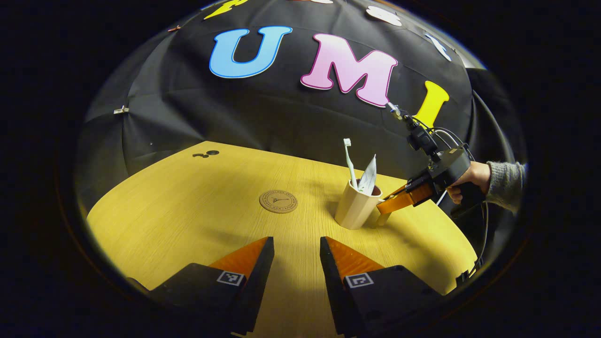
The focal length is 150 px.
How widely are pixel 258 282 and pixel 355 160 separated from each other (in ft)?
2.186

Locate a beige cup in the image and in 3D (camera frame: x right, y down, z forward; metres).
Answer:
(355, 206), at (0.108, 0.077, 0.271)

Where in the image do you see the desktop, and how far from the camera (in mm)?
[188,202], 261 mm

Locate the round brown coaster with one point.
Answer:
(278, 201)

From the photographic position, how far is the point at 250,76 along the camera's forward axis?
0.436 meters

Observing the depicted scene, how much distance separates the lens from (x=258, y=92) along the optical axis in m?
0.487

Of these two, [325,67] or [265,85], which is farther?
[265,85]

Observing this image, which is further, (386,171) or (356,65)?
(386,171)

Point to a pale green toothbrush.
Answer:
(350, 164)

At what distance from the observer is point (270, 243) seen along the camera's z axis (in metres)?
0.128

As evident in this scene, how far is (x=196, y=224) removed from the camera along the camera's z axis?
217 millimetres

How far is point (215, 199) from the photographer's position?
302 millimetres

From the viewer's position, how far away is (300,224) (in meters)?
0.293

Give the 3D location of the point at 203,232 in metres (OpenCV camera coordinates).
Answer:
(-0.172, 0.122, 0.205)

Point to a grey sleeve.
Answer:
(504,183)

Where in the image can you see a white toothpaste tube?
(368,171)

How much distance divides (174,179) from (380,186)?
0.735m

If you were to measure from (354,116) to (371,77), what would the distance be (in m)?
0.205

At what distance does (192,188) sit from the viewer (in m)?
0.308

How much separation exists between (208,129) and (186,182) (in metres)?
0.411

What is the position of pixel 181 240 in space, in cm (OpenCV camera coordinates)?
(-20.0, 13.2, 16.8)

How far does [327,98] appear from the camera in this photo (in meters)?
0.492
